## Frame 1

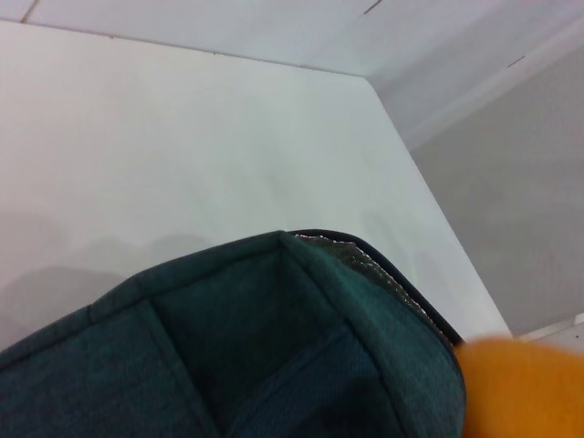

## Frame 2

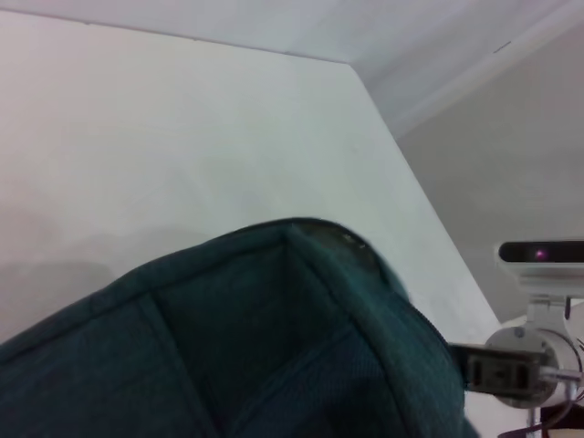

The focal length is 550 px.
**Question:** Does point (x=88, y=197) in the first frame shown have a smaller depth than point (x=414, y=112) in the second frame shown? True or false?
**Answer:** true

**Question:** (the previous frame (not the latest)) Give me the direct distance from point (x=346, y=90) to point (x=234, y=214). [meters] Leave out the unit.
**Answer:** 0.388

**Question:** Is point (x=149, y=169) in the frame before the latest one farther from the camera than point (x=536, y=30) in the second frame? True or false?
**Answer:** false

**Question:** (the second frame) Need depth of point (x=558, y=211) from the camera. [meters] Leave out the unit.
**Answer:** 1.392

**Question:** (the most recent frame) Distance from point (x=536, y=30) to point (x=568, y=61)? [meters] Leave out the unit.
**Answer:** 0.206

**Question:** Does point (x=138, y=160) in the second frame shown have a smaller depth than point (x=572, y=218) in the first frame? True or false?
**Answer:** true

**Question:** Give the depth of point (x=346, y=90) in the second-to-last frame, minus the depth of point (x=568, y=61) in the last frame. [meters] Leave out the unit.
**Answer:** -0.513

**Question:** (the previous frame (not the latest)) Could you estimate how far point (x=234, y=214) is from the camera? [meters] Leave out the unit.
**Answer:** 0.487

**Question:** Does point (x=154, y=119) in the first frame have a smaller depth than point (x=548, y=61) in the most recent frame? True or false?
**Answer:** true

